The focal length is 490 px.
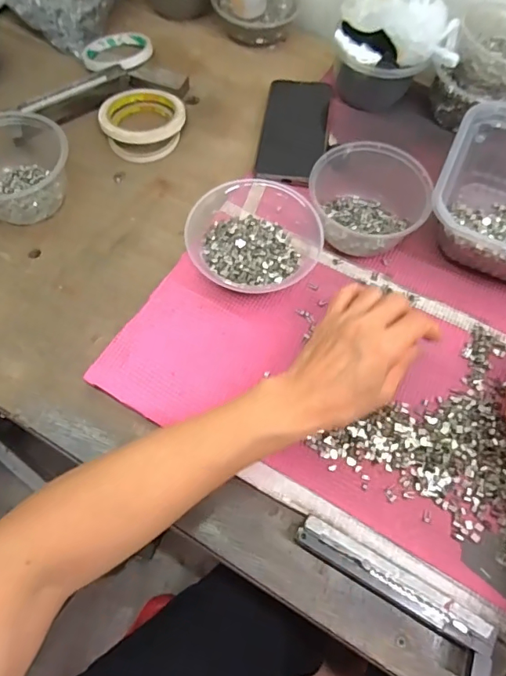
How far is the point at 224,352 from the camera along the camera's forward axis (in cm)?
44.8

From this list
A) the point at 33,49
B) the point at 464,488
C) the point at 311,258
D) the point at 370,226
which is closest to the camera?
the point at 464,488

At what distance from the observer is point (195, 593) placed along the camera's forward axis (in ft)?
1.843

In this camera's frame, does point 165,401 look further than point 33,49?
No

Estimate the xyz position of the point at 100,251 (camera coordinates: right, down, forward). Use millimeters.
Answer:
(-156, -89, 500)

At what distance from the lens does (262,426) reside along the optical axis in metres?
0.339

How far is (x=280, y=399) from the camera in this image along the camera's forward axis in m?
0.348

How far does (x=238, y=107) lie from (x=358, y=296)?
339mm

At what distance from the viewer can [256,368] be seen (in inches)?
17.56

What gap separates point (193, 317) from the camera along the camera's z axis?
457 millimetres

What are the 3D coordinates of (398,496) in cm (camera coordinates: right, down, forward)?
(11.8, 12.8, 39.6)

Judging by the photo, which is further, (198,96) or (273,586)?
(198,96)

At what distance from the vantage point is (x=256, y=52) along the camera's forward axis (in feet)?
2.114

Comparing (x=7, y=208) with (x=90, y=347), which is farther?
(x=7, y=208)

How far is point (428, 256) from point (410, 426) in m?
0.183

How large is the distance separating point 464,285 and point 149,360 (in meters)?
0.316

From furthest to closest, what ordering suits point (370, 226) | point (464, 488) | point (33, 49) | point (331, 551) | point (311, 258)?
point (33, 49) > point (370, 226) > point (311, 258) > point (464, 488) > point (331, 551)

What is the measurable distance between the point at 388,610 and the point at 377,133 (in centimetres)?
49.0

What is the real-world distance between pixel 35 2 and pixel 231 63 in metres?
0.249

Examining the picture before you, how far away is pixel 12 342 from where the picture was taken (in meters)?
0.455

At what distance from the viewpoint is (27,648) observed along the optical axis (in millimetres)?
279

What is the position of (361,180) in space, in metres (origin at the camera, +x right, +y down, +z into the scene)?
(0.117, -0.169, 0.525)

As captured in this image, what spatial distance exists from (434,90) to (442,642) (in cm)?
55.9
